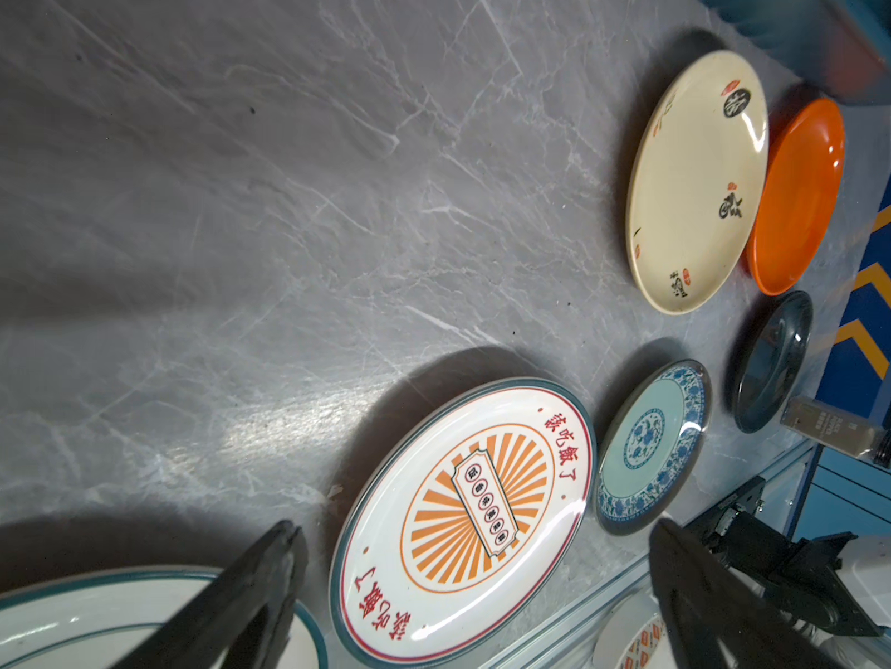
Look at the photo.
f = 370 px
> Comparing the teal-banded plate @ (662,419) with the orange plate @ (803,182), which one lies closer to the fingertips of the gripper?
The teal-banded plate
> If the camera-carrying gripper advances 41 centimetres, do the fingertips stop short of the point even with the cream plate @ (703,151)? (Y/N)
N
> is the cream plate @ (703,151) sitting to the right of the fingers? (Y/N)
Y
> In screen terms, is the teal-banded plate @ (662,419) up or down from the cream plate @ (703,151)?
Down
